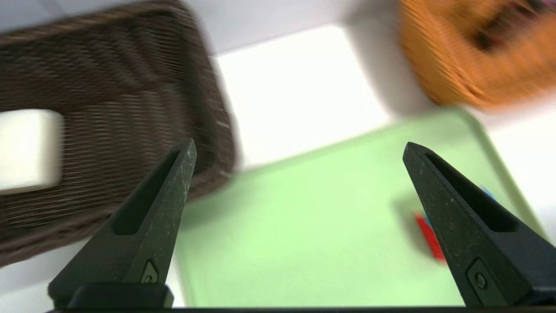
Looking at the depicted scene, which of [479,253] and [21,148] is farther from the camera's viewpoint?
[21,148]

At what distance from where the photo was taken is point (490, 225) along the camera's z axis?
0.267 ft

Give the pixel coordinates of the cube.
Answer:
(428,237)

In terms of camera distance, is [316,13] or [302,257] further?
[316,13]

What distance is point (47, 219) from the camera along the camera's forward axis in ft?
0.991

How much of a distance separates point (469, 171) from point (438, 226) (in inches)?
11.66

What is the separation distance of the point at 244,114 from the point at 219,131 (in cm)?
12.3

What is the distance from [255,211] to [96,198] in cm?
17.8

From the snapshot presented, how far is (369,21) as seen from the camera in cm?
40.1

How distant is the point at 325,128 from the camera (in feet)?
1.148

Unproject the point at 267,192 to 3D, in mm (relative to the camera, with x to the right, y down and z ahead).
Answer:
(-12, 39, 324)

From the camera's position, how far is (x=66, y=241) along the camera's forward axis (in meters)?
0.214

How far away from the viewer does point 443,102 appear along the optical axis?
0.339m

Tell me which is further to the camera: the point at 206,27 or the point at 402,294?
the point at 206,27

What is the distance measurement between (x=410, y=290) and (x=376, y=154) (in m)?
0.153

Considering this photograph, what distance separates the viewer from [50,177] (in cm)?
30.3

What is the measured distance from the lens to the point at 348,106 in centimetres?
36.0

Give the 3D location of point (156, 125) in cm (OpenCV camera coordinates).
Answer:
(-14.5, -4.0, 33.5)

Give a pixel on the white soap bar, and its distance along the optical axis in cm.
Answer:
(28, 150), 29.6 cm
